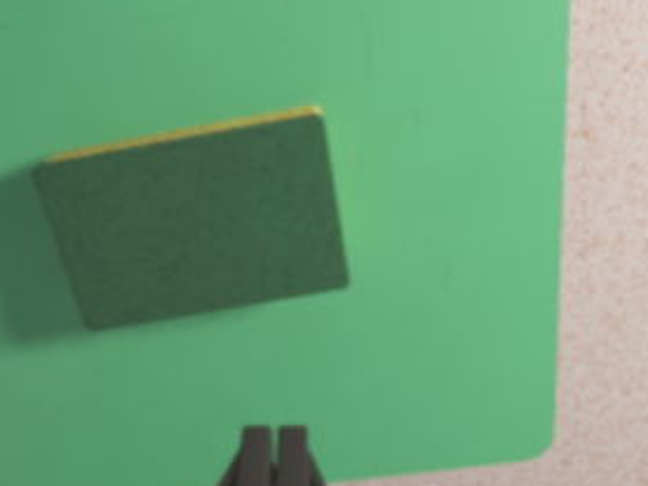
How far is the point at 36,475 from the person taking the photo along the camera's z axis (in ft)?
0.852

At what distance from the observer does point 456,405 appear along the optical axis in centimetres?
26.2

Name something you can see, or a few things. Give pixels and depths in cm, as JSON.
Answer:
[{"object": "sponge", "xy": [198, 219], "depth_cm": 19.3}]

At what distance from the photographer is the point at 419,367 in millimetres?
253

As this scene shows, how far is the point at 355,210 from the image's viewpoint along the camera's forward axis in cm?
22.3
